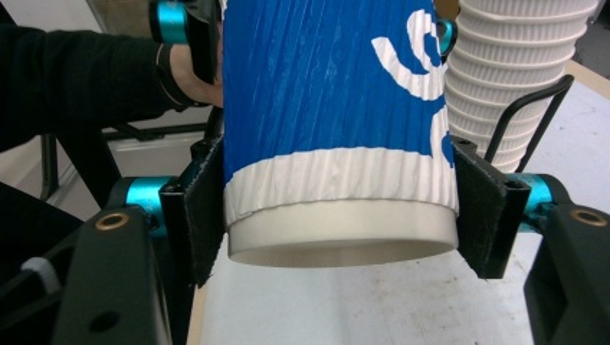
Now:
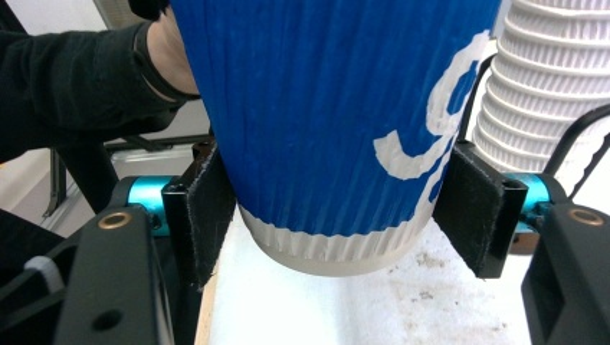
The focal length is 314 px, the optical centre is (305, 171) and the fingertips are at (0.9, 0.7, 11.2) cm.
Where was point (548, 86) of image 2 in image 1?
[488, 78]
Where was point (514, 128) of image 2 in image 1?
[465, 113]
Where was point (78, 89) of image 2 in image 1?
[93, 87]
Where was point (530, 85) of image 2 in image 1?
[475, 76]
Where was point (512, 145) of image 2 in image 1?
[464, 128]
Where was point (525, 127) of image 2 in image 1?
[473, 112]
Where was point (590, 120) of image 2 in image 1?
[518, 105]
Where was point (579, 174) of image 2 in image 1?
[521, 152]
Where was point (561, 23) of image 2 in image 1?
[494, 26]
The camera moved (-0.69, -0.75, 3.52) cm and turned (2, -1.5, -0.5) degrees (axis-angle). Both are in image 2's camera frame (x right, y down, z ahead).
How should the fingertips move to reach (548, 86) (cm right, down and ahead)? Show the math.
Match in image 1: (488, 78)
Lens distortion: small
Corrected for the turn = (488, 78) rotated by (-2, 1.5, 0.5) degrees = (498, 90)
Disparity in x = 498 − 548 = -50 px
Pixels from centre = 498 − 305 = 193 px
Depth = (focal length × move right − pixels from centre × move ahead) / disparity = (314 × (-0.69) − 193 × 3.52) / (-50) = (-216.66 − 679.36) / (-50) = -896.02 / (-50) = 17.9 cm
Right of the camera ≈ 14.1 cm
Down from the camera ≈ -4.9 cm
From the fingertips = (right, down, depth) − fingertips = (14.1, -4.9, 17.9) − (0.9, 0.7, 11.2) = (13.2, -5.6, 6.7) cm
Between the fingers? no
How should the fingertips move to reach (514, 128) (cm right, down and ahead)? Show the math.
Match in image 1: (465, 113)
Lens distortion: small
Corrected for the turn = (465, 113) rotated by (-2, 1.5, 0.5) degrees = (475, 125)
Disparity in x = 475 − 514 = -39 px
Pixels from centre = 475 − 305 = 170 px
Depth = (focal length × move right − pixels from centre × move ahead) / disparity = (314 × (-0.69) − 170 × 3.52) / (-39) = (-216.66 − 598.4) / (-39) = -815.06 / (-39) = 20.9 cm
Right of the camera ≈ 14.1 cm
Down from the camera ≈ -2.9 cm
From the fingertips = (right, down, depth) − fingertips = (14.1, -2.9, 20.9) − (0.9, 0.7, 11.2) = (13.2, -3.6, 9.7) cm
Between the fingers? no
